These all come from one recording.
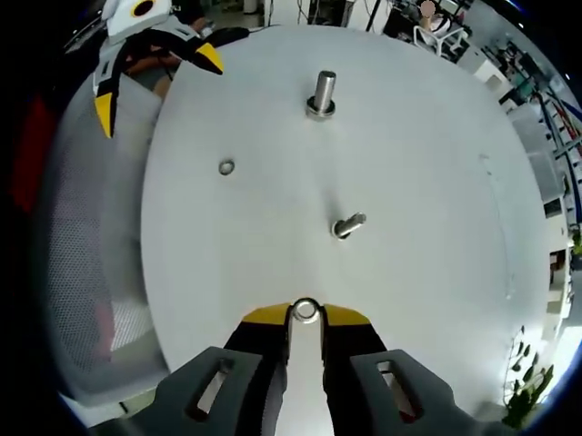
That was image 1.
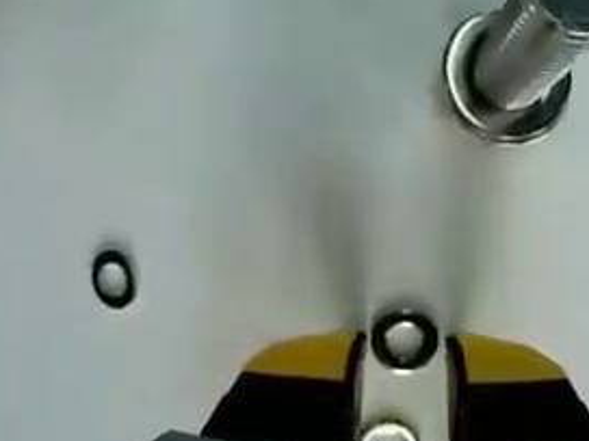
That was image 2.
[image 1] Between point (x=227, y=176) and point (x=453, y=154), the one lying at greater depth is point (x=453, y=154).
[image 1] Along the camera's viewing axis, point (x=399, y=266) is 18 cm out.
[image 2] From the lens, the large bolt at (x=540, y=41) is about 6 cm away.
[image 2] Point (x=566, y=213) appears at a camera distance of 11 cm.
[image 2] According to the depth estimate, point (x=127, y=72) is 14 cm from the camera.
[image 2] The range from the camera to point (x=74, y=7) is 15 cm.
